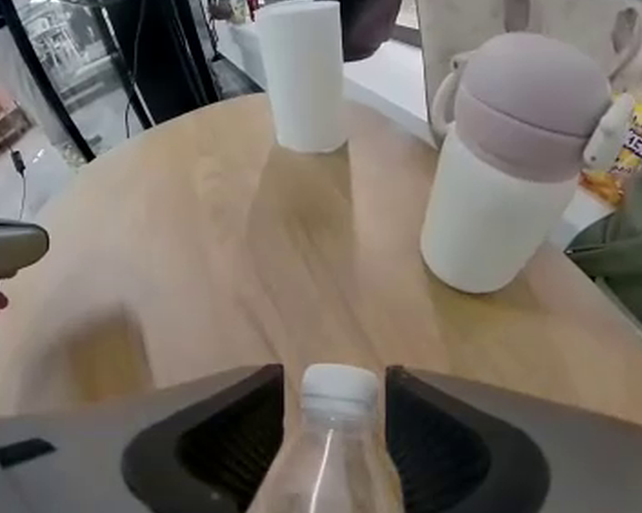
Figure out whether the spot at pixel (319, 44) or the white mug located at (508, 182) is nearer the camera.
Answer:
The white mug located at (508, 182) is closer.
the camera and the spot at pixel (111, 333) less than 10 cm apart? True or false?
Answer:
false
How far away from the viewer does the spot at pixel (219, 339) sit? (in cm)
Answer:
16.3 cm from the camera.
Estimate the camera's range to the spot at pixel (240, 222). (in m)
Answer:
Approximately 0.218 m.
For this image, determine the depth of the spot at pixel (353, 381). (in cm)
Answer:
The spot at pixel (353, 381) sits about 10.2 cm away.
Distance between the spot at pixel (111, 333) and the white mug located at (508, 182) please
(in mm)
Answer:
Straight line: 254 mm.
